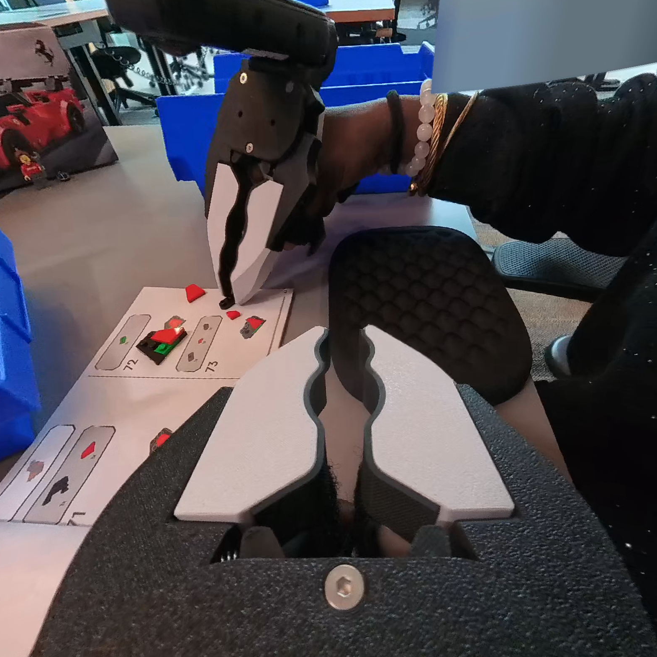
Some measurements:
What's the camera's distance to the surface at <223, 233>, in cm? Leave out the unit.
25.3

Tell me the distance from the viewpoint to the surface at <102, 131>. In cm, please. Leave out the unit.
50.1

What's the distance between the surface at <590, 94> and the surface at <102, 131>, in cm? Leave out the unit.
56.8

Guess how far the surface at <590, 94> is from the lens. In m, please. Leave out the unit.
0.255

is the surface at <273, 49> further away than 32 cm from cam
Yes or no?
no

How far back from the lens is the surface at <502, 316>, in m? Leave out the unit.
0.211

